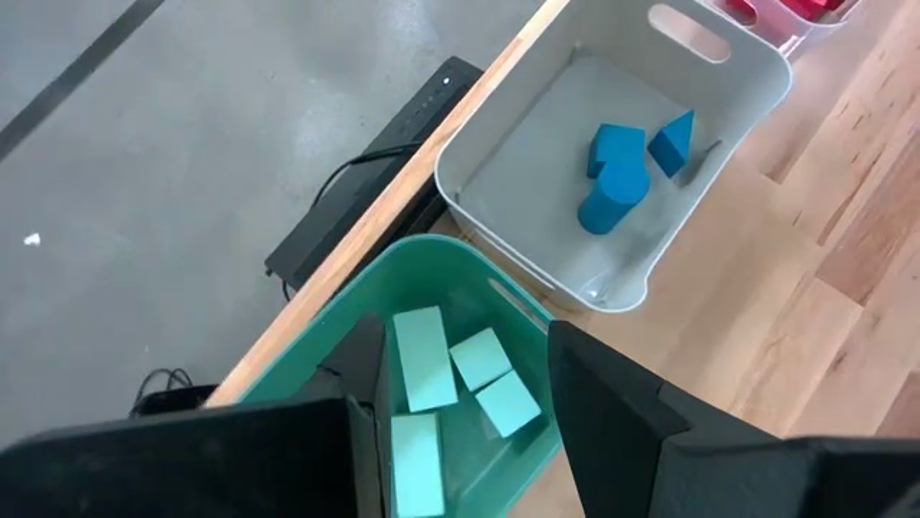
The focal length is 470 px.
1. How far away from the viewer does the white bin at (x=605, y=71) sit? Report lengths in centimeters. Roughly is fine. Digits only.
35
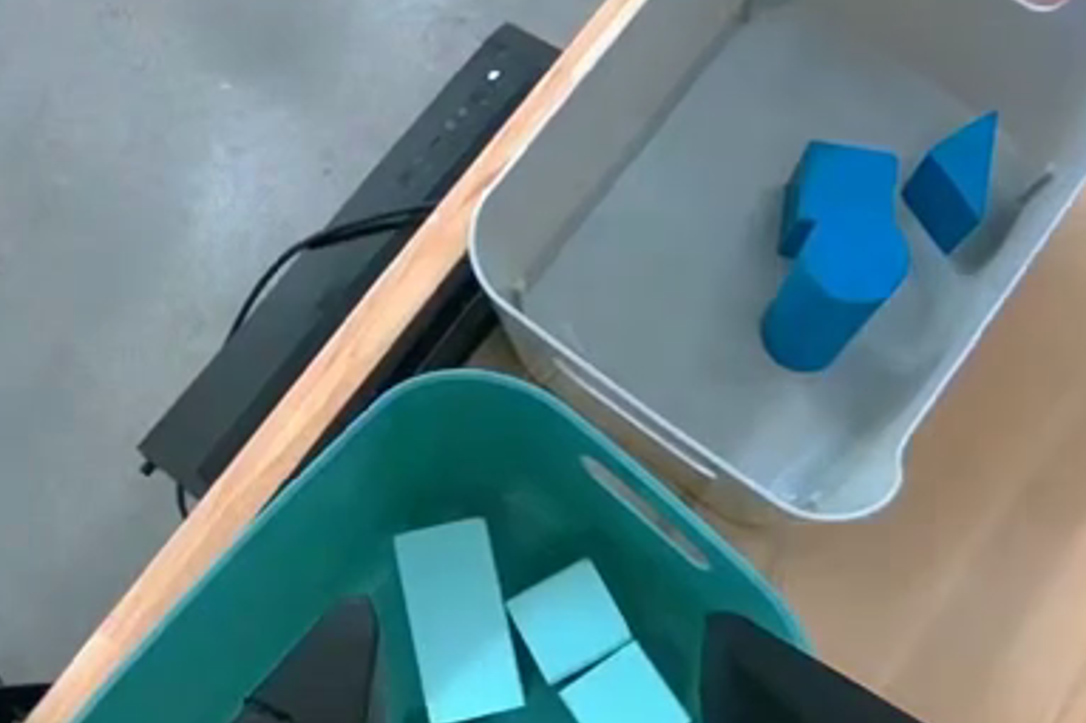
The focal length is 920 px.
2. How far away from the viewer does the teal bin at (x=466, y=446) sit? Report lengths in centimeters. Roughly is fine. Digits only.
28
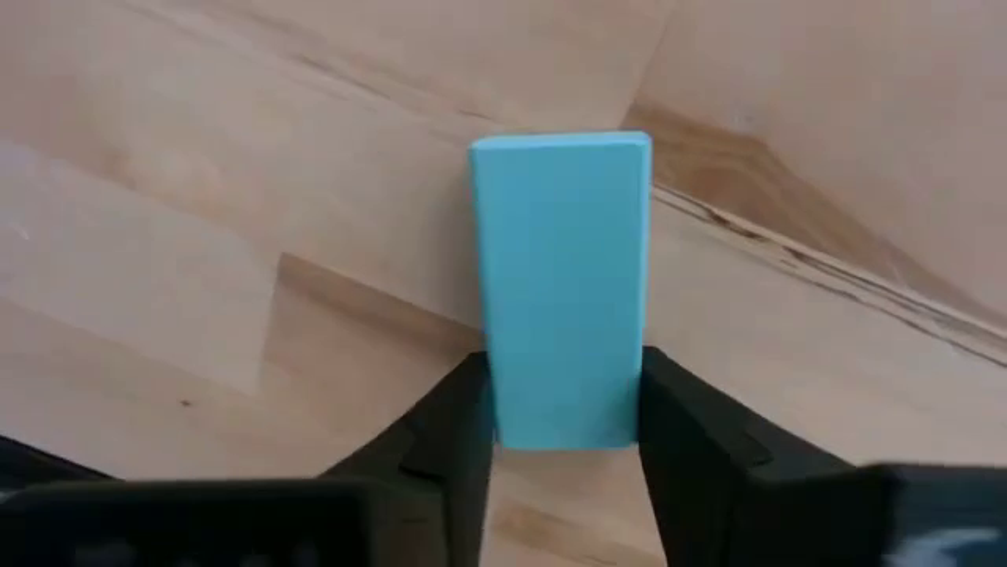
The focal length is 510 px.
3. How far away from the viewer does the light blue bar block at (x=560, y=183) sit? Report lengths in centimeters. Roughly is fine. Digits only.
8
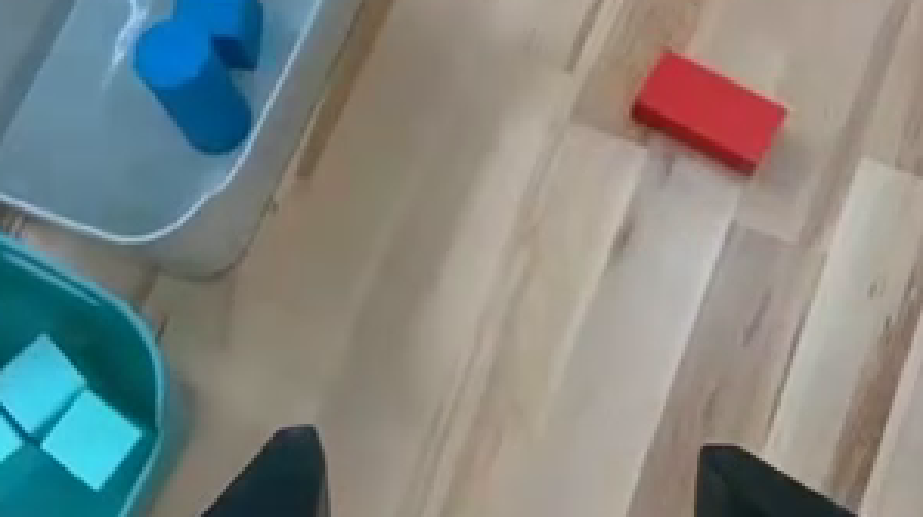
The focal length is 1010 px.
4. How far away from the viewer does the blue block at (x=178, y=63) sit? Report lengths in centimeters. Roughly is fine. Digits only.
38
